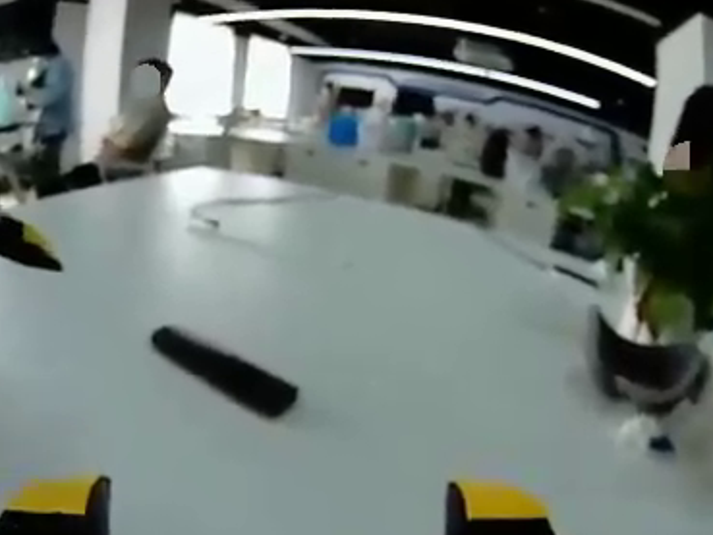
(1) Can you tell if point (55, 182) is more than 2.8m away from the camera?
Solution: no
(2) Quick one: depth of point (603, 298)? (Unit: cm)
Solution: approximately 73cm
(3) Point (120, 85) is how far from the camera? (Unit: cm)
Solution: approximately 276cm
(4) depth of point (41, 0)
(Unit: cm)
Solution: approximately 109cm
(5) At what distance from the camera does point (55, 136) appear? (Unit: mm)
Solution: approximately 1872mm
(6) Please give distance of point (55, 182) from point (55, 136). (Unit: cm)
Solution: approximately 38cm
